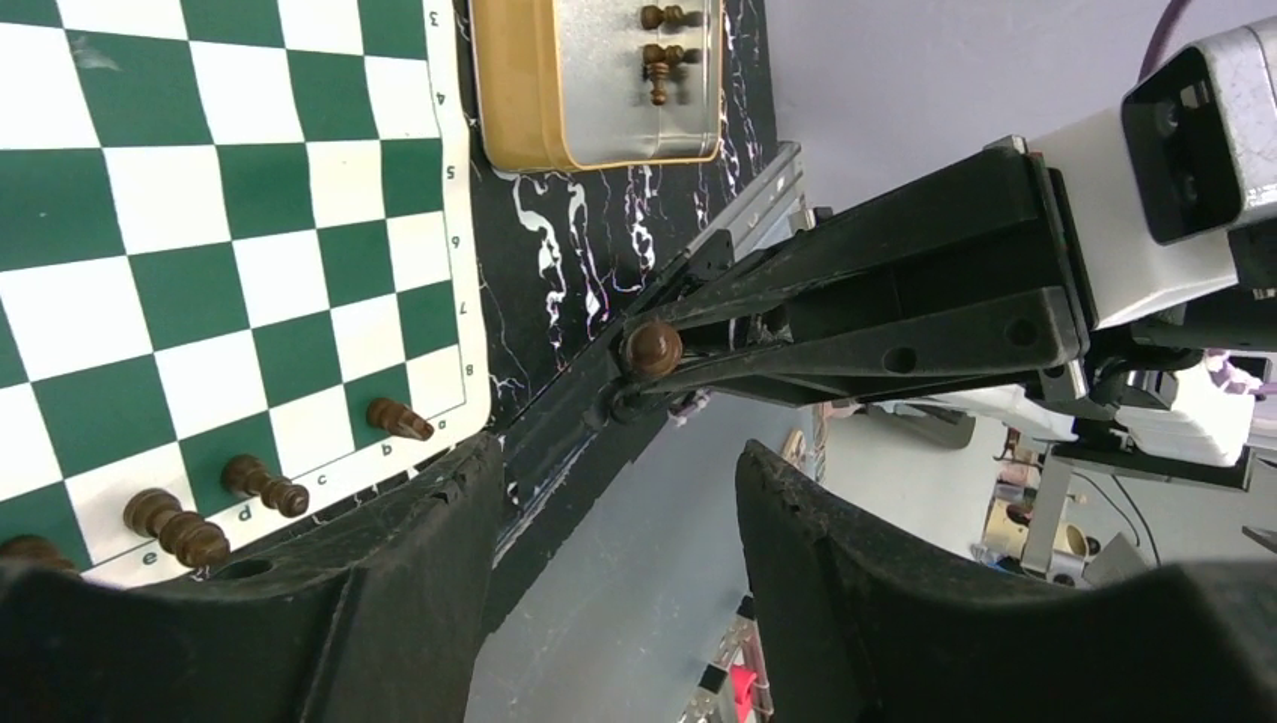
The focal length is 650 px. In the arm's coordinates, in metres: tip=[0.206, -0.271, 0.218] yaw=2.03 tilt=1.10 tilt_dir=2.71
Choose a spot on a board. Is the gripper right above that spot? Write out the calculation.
Board: pixel (241, 271)
Going straight down, the gripper lands at: (193, 333)
Gap right in the picture ≈ 0.022 m
Gap up in the picture ≈ 0.022 m
Picture right, in the arm's axes = (cos(yaw), sin(yaw)) = (cos(2.03), sin(2.03)) = (-0.443, 0.896)
Picture up, in the arm's axes = (-sin(yaw), cos(yaw)) = (-0.896, -0.443)
Move = gap right × picture right + gap up × picture up = 0.022 × (-0.443, 0.896) + 0.022 × (-0.896, -0.443) = (-0.029, 0.010) m
Goal = tip + move = (0.206, -0.271) + (-0.029, 0.010) = (0.177, -0.261) m
Distance to move = √((-0.029)² + 0.010²) = 0.031 m
Lined up (within 0.02 m)? 0.031 ≥ 0.02, so no
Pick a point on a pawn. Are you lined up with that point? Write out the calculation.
Pawn: pixel (250, 481)
Going straight down, the gripper lands at: (193, 333)
Gap right in the picture ≈ 0.005 m
Gap up in the picture ≈ -0.062 m
Picture right, in the arm's axes = (cos(yaw), sin(yaw)) = (cos(2.03), sin(2.03)) = (-0.443, 0.896)
Picture up, in the arm's axes = (-sin(yaw), cos(yaw)) = (-0.896, -0.443)
Move = gap right × picture right + gap up × picture up = 0.005 × (-0.443, 0.896) + (-0.062) × (-0.896, -0.443) = (0.053, 0.032) m
Goal = tip + move = (0.206, -0.271) + (0.053, 0.032) = (0.259, -0.239) m
Distance to move = √(0.053² + 0.032²) = 0.062 m
Lined up (within 0.02 m)? 0.062 ≥ 0.02, so no
